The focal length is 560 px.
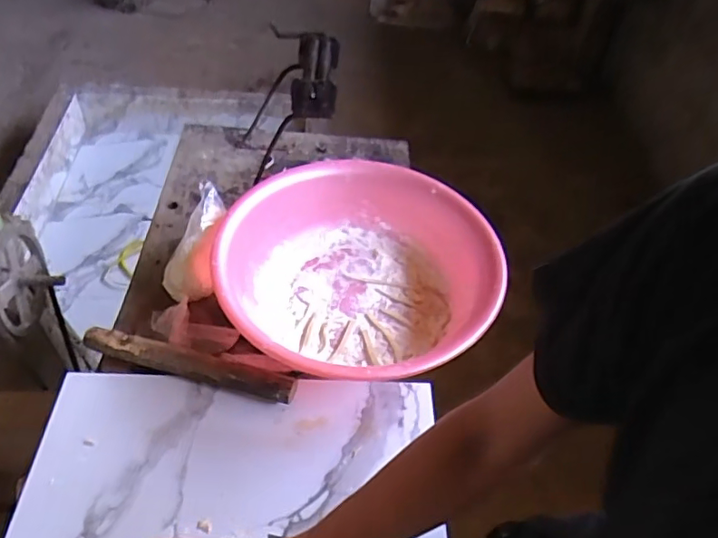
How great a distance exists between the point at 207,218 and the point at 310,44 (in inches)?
15.42

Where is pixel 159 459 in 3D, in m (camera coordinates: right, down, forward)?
(-0.247, 0.236, 0.687)

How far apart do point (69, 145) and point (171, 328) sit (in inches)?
73.93

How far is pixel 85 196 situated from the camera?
2235mm

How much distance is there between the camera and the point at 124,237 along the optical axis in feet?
6.946

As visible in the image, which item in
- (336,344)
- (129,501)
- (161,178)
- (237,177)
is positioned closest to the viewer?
(129,501)

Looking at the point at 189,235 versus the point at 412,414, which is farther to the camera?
the point at 189,235

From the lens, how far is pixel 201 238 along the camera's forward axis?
844 mm

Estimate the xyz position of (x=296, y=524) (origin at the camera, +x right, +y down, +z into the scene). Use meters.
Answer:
(-0.072, 0.299, 0.648)

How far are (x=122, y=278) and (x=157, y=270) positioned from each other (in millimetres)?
1149

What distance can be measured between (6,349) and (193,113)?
1609mm

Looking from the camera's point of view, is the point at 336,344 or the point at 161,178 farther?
the point at 161,178

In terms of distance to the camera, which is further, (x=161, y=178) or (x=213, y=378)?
(x=161, y=178)

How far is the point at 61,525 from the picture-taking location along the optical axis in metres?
0.625

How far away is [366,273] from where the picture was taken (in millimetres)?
938

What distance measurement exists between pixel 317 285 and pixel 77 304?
1246 mm

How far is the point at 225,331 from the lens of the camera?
0.844m

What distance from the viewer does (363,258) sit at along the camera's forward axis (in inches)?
37.89

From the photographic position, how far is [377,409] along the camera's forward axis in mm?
754

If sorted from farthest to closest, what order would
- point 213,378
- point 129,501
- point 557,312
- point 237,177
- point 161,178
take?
point 161,178 → point 237,177 → point 213,378 → point 129,501 → point 557,312

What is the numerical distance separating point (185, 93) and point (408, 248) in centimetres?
180.6

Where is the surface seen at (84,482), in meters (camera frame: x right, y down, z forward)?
(-0.325, 0.253, 0.658)

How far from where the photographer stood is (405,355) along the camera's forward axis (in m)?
0.833
